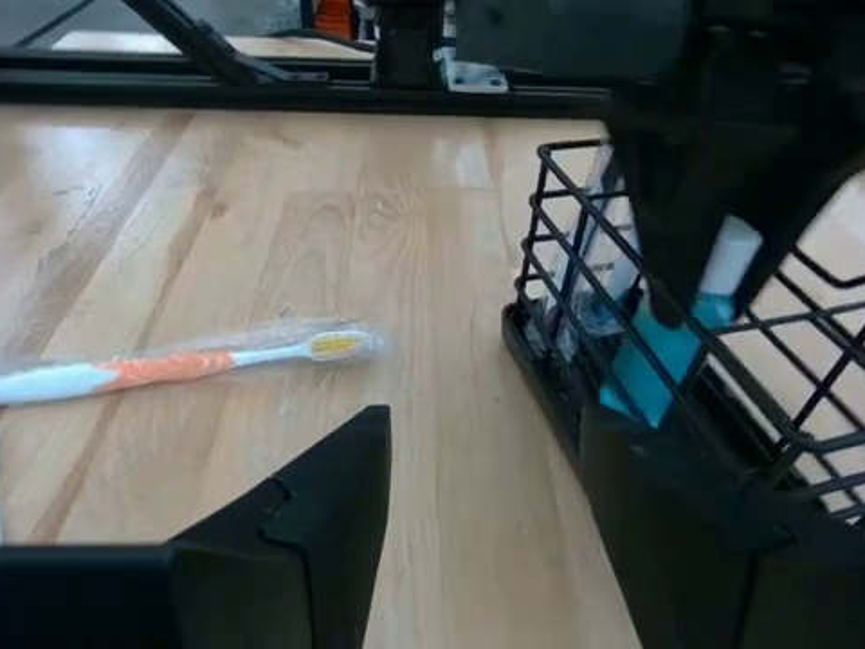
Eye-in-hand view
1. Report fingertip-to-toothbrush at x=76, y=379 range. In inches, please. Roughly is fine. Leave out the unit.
9
